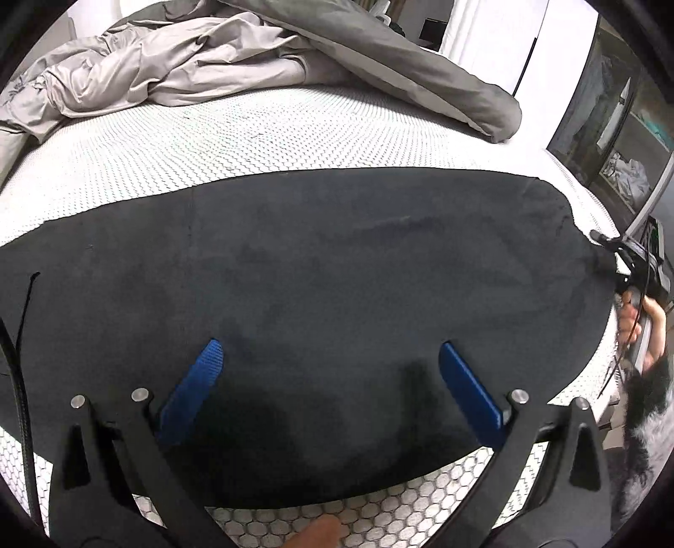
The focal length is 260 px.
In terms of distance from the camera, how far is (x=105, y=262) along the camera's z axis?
154 millimetres

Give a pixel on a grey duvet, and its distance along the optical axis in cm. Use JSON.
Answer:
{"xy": [421, 80], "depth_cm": 39.7}

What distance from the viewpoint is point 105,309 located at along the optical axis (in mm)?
138

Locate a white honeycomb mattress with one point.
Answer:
[211, 143]
